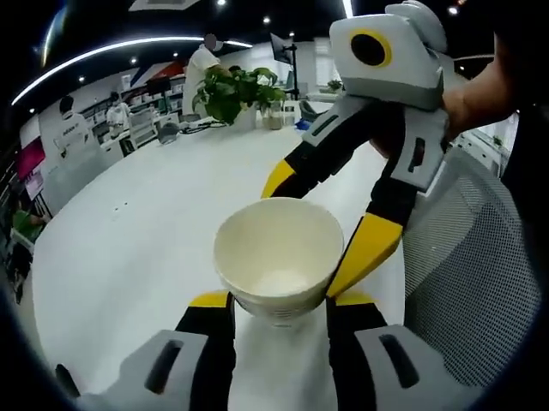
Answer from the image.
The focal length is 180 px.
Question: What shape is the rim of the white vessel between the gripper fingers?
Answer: The rim is round.

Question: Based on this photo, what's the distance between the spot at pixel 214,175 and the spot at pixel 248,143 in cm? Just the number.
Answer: 23.0

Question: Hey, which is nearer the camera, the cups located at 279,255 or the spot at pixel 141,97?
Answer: cups located at 279,255

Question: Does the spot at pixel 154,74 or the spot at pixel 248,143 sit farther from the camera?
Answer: spot at pixel 154,74

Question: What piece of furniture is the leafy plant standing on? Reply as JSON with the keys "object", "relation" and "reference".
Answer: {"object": "plant", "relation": "on", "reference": "white table"}

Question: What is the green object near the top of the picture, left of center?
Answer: It is a leafy green plant.

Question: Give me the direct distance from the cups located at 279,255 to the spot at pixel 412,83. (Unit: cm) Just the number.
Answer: 13.2

